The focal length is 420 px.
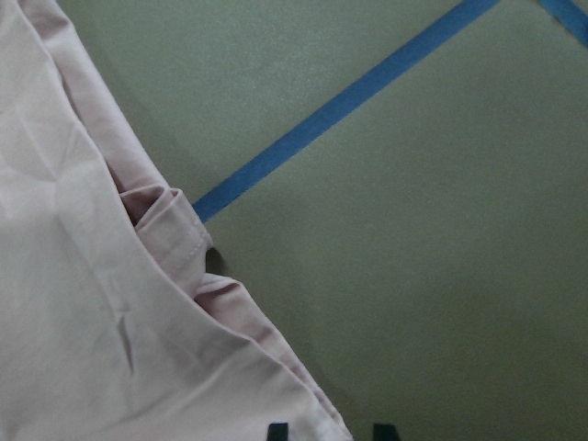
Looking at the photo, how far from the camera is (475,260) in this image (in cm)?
16.3

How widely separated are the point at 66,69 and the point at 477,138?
7.46 inches

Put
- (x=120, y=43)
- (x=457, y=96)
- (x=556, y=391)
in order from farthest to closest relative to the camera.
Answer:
(x=120, y=43)
(x=457, y=96)
(x=556, y=391)

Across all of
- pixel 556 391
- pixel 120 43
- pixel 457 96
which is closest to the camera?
pixel 556 391

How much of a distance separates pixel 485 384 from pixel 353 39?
15.0cm

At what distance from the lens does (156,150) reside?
191mm

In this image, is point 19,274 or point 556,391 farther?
point 19,274

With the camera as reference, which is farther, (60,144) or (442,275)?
(60,144)

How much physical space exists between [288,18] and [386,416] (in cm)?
17.3

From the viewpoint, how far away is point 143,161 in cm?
18.3

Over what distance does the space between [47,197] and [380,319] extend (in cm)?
14.9

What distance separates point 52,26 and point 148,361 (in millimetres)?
168

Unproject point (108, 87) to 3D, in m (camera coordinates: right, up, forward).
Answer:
(-0.088, 0.062, 0.201)

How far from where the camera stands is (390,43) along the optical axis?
186mm

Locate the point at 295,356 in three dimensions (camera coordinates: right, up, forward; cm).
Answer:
(0.0, -5.3, 16.5)

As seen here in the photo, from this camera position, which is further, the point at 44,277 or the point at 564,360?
the point at 44,277

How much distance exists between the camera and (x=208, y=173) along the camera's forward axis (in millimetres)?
186

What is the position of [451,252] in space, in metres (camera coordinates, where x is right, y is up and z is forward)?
(0.061, -0.013, 0.165)

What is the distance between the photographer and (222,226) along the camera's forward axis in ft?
0.59

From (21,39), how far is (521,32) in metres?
0.23

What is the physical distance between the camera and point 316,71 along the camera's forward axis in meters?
0.19

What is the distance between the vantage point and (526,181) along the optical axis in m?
0.17

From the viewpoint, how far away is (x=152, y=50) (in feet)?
0.66
